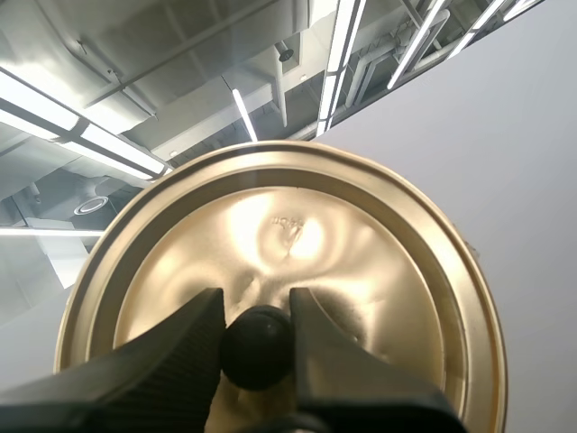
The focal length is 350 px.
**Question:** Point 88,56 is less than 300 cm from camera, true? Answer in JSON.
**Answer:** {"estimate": true}

